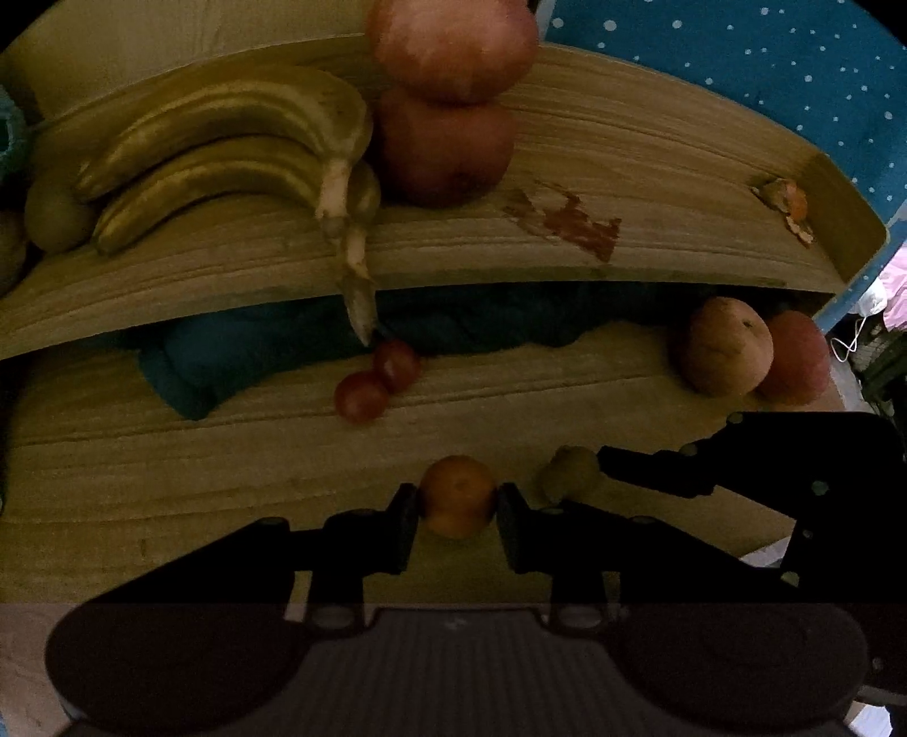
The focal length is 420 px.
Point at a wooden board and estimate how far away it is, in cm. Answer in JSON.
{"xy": [653, 152], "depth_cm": 23.2}
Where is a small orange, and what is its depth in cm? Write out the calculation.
Position in the image: (458, 487)
Opposite edges: (458, 456), (458, 538)
Size in the image = 538 - 456 = 82 px
True size: about 3.2 cm
Depth = focal length * true size / size in the image = 420 * 3.2 / 82 = 16.4 cm
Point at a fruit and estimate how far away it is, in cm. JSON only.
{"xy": [725, 354], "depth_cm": 20.2}
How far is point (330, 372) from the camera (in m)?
0.214
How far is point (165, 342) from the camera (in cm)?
16.3
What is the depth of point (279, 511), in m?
0.180
